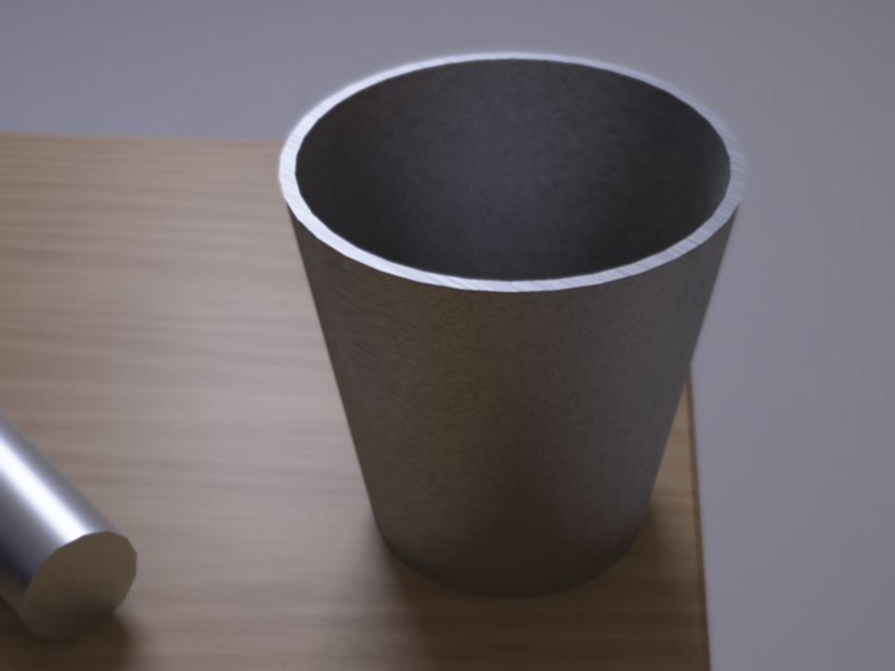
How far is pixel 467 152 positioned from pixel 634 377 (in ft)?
0.261

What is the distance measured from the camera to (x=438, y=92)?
0.323 m

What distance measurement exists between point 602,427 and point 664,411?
20 mm

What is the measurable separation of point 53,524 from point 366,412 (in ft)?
0.228

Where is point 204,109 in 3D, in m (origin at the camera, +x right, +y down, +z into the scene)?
(-0.395, -0.368, 2.383)

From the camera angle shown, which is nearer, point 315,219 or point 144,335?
point 315,219

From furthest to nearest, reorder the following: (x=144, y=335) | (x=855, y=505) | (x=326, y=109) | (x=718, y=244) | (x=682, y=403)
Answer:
(x=855, y=505) > (x=144, y=335) > (x=682, y=403) > (x=326, y=109) > (x=718, y=244)

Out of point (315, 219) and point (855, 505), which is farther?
point (855, 505)

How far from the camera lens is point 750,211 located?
2.111m

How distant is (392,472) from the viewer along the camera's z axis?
30.2 cm

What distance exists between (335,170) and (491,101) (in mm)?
41

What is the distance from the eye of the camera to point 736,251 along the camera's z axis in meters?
2.030

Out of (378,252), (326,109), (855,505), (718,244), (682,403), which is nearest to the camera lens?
(718,244)

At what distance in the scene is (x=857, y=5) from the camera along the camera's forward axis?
265.3 cm

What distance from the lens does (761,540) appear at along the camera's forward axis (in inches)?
62.44

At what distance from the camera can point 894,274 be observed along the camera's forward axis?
1.978 meters

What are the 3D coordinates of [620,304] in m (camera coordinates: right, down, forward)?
(0.031, -0.006, 0.260)

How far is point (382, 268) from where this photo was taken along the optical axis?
258 millimetres

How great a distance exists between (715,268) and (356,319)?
0.226ft

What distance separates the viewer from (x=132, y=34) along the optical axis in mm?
2612

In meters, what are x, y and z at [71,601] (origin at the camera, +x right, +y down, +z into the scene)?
(-0.079, 0.056, 0.306)

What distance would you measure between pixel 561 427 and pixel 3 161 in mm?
265
